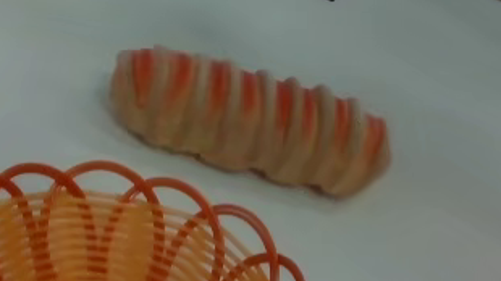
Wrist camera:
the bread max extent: 14 cm
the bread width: 5 cm
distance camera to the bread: 45 cm
